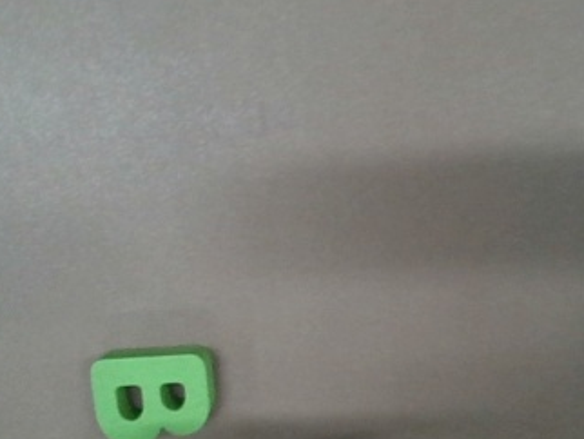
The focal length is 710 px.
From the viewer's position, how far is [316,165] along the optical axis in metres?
0.185

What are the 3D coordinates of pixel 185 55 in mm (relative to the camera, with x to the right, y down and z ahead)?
(-27, -42, 186)

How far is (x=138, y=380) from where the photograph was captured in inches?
7.37

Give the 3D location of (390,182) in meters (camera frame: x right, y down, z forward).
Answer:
(0.026, -0.010, 0.184)

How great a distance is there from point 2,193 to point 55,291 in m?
0.030

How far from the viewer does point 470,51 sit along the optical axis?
18.0 cm

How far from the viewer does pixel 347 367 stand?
18.9cm

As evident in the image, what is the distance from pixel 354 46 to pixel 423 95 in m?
0.022

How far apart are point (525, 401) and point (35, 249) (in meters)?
0.139

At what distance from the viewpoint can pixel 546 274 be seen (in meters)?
0.182

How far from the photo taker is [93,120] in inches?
7.47

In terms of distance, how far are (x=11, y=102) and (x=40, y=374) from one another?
0.074 m

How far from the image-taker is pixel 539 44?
7.00 inches

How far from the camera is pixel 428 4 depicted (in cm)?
18.0

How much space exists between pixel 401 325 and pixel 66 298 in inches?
3.61

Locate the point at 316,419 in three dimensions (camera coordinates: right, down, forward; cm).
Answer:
(0.7, 5.5, 19.1)

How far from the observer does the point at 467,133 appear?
0.181 m

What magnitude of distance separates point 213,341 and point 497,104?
0.098m
